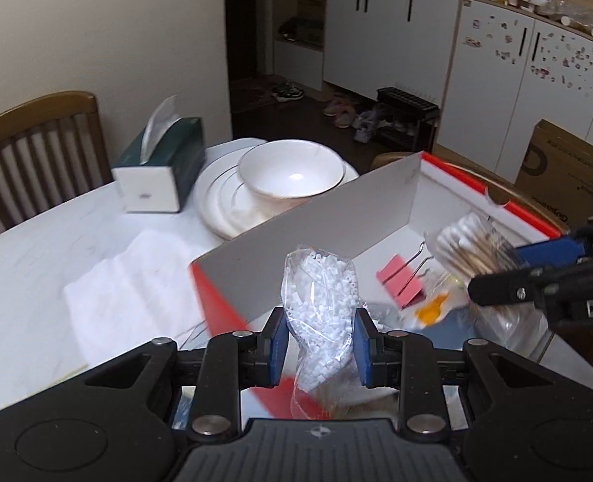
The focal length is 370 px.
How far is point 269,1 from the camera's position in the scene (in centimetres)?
251.1

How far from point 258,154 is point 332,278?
0.942 feet

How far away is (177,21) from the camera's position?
98.4cm

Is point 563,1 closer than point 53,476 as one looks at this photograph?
No

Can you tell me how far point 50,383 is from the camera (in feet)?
0.929

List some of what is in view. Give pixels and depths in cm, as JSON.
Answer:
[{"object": "white bowl", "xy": [292, 172], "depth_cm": 42.7}, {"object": "marble table", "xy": [5, 275], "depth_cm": 37.8}, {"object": "green tissue box", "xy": [162, 167], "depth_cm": 42.3}, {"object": "white cloth", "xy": [127, 294], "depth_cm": 36.4}, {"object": "swab bag", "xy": [466, 243], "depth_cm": 19.5}]

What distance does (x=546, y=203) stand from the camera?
1.436m

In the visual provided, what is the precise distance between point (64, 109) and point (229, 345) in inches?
41.54

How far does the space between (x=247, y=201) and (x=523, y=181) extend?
1.565 metres

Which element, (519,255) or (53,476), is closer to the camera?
(53,476)

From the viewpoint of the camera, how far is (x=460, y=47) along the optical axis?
157.6 cm

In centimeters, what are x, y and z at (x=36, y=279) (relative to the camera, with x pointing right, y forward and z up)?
(-33.0, 37.9, -5.1)

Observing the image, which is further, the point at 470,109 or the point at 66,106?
the point at 470,109

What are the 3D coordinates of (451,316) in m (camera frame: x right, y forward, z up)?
(0.113, 0.251, -0.057)

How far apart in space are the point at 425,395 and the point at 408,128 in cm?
220.9

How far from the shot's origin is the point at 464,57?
1.589 meters

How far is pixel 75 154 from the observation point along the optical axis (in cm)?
96.5

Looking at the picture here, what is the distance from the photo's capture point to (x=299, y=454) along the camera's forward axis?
0.176 ft
